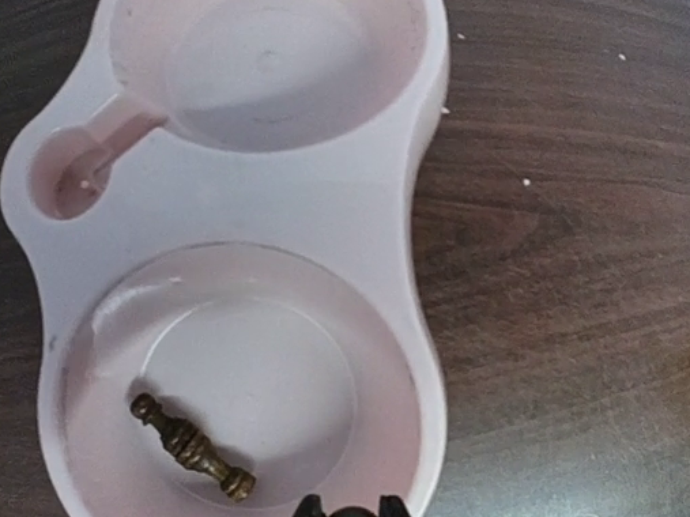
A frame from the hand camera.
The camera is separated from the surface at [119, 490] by 0.139 m.
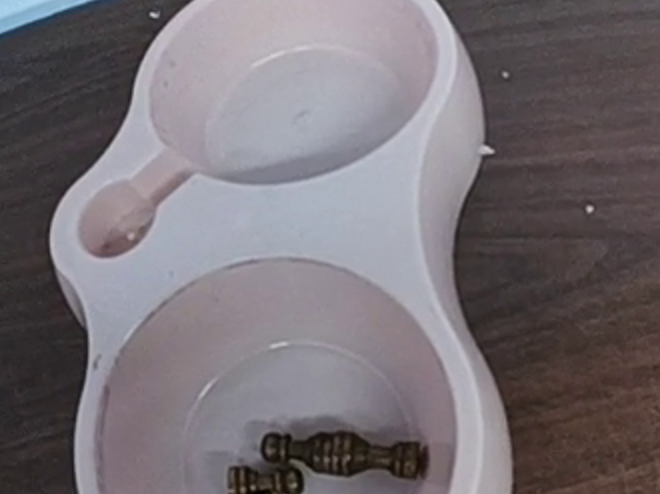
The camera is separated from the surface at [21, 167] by 0.344 m.
